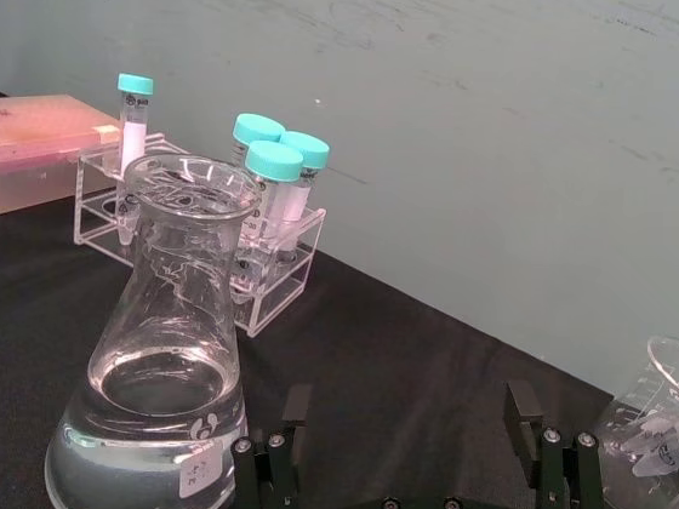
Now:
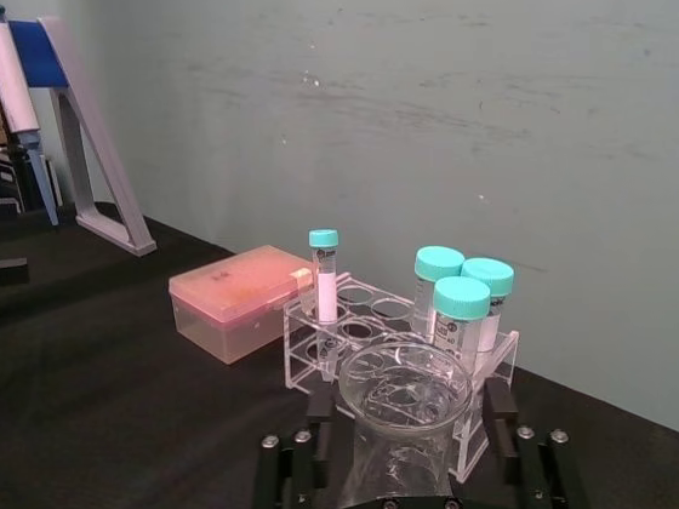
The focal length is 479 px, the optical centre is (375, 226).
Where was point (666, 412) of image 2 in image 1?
hidden
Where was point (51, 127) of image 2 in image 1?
out of view
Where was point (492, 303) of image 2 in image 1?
[304, 174]
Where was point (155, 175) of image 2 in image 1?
out of view
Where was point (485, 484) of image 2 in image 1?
[273, 341]
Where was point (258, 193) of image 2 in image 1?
[64, 50]
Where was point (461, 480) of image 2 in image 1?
[251, 335]
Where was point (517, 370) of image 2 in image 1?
[318, 253]
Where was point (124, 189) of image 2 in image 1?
out of view
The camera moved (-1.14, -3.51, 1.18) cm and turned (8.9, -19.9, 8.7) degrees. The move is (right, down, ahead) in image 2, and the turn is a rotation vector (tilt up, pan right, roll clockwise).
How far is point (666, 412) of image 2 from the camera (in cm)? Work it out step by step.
In image 1: hidden, so can't triangulate
Estimated depth: about 63.0 cm
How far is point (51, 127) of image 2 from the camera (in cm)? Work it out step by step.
In image 1: out of view, so can't triangulate
Estimated depth: about 145.6 cm
